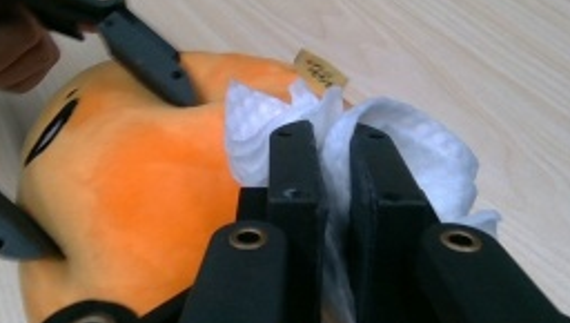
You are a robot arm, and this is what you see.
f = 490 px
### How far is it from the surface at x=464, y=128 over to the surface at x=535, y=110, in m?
about 0.038m

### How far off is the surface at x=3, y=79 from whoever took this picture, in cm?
about 19.6cm

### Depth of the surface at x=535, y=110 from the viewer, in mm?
about 241mm

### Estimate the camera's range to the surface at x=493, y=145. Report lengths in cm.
about 23.1cm

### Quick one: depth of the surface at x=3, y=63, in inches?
about 7.3in

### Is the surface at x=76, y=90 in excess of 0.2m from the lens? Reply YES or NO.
NO

